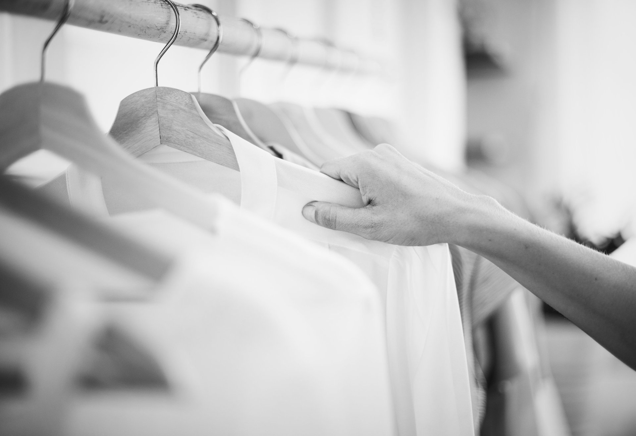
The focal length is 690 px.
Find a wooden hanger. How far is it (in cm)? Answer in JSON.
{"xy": [170, 126], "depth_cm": 60.5}
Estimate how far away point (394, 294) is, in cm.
61.3
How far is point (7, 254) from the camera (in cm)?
46.9
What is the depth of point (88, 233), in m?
0.479
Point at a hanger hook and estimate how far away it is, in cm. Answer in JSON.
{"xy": [215, 42], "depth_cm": 70.0}
